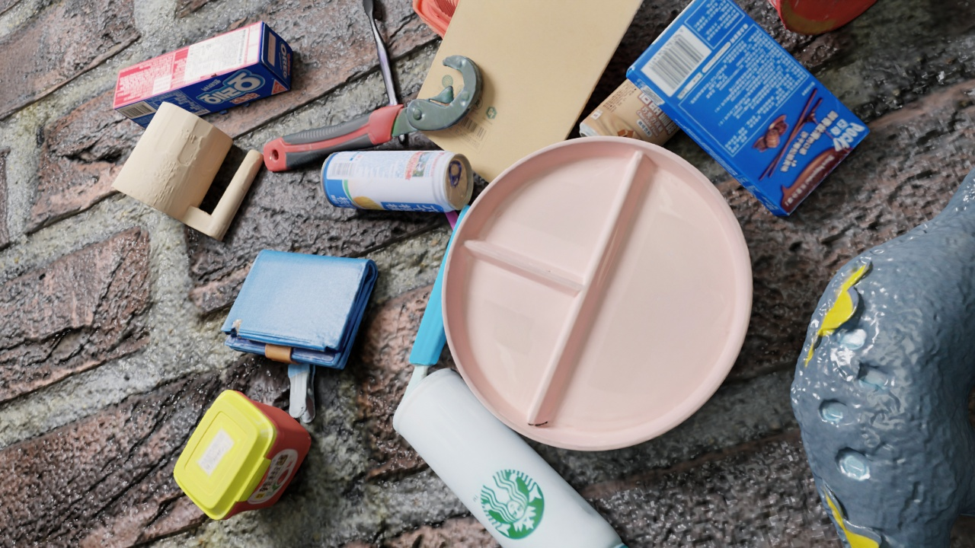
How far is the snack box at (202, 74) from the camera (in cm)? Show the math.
Endpoints: (112, 105), (291, 49)
Actual size ≈ 20.8 cm
Size in the image = √((291 - 112)² + (105 - 49)²) = 188 px
Focal length ≈ 700 px
Distance = focal length · actual size / size in the image = 700 · 20.8 / 188 = 77.4 cm
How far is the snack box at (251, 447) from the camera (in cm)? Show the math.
Endpoints: (274, 406), (206, 515)
Actual size ≈ 11.0 cm
Size in the image = √((274 - 206)² + (515 - 406)²) = 128 px
Distance = focal length · actual size / size in the image = 700 · 11.0 / 128 = 60.2 cm
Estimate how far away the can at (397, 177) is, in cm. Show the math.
Endpoints: (321, 181), (472, 181)
Actual size ≈ 13.7 cm
Size in the image = 472 - 321 = 151 px
Distance = focal length · actual size / size in the image = 700 · 13.7 / 151 = 63.5 cm
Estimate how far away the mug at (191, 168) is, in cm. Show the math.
Endpoints: (137, 142), (244, 198)
Actual size ≈ 12.7 cm
Size in the image = √((244 - 137)² + (198 - 142)²) = 121 px
Distance = focal length · actual size / size in the image = 700 · 12.7 / 121 = 73.5 cm
